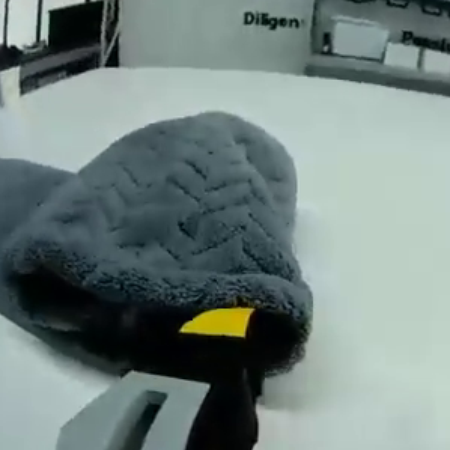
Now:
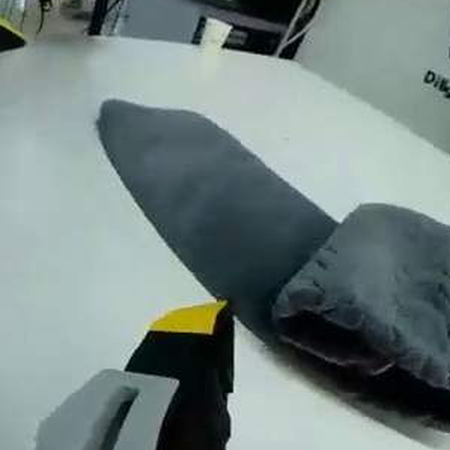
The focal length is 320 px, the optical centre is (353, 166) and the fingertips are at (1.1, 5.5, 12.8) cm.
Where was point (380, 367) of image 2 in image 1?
[124, 315]
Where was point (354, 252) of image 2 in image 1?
[70, 188]
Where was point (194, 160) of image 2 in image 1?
out of view
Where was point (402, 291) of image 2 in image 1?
[122, 205]
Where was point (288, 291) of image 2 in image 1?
[0, 260]
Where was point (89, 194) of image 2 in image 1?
out of view
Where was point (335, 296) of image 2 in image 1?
[28, 241]
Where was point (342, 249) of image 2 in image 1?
[58, 191]
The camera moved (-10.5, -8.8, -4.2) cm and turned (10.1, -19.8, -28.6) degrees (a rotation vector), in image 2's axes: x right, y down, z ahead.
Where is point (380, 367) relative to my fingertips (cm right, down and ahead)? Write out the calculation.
Match in image 1: (124, 315)
Lens distortion: too large to triangulate
Depth ~ 17.4 cm
Right of the camera ~ 1.7 cm
Down from the camera ~ 12.9 cm
Offset = (right, down, depth) - fingertips = (1.7, 12.9, 17.4) - (1.1, 5.5, 12.8) = (0.6, 7.4, 4.6) cm
Would the fingertips close on that exact spot? no
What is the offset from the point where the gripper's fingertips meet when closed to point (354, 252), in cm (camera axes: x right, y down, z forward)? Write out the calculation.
Match in image 1: (70, 188)
Lens distortion: too large to triangulate
Depth ~ 22.3 cm
Right of the camera = (x - centre x) * depth / focal length = (354 - 353) * 22.3 / 320 = 0.1 cm
Down from the camera = (y - centre y) * depth / focal length = (252 - 166) * 22.3 / 320 = 6.0 cm
Offset = (right, down, depth) - fingertips = (0.1, 6.0, 22.3) - (1.1, 5.5, 12.8) = (-1.0, 0.5, 9.5) cm
Would the fingertips close on that exact spot? no
